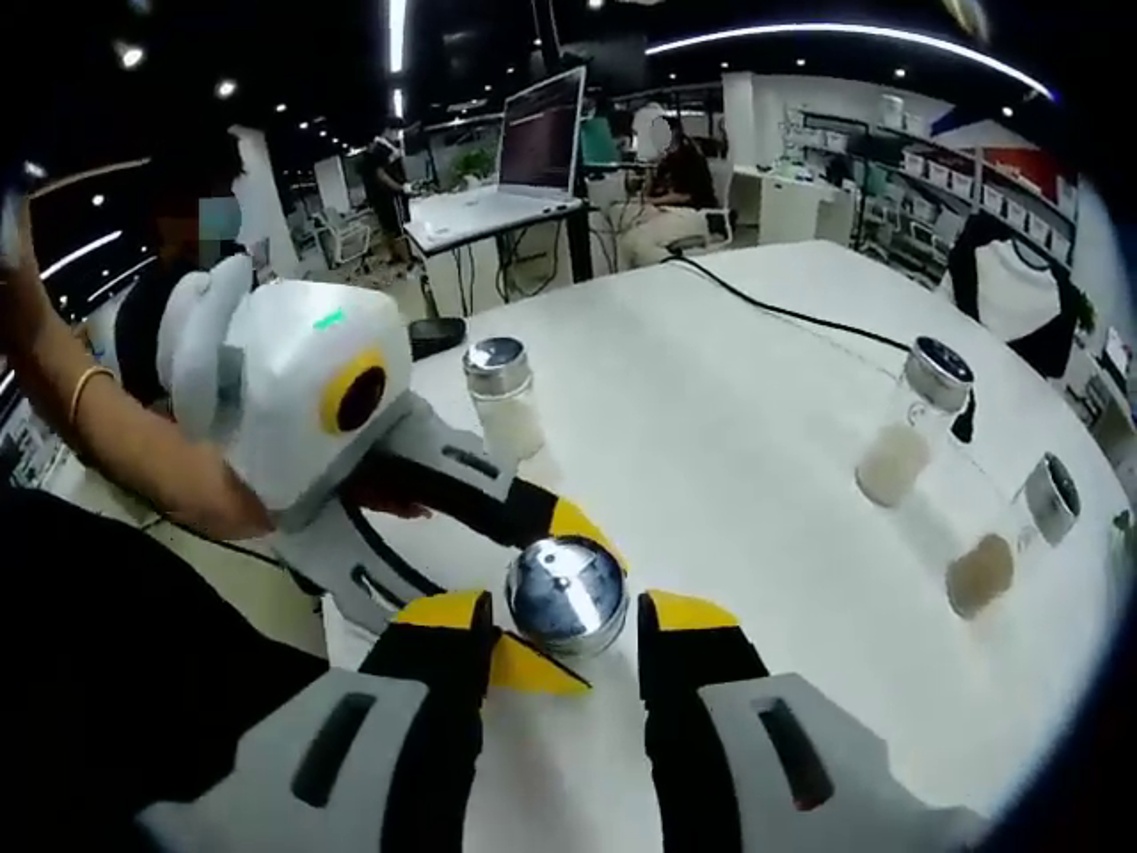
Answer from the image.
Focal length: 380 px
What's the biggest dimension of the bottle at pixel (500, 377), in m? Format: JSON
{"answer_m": 0.096}
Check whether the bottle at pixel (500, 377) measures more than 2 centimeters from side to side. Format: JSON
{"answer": true}
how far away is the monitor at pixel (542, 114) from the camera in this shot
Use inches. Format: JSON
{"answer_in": 20.0}
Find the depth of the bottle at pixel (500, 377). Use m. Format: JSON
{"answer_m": 0.244}
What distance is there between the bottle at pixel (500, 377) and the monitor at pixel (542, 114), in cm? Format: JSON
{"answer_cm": 59.8}
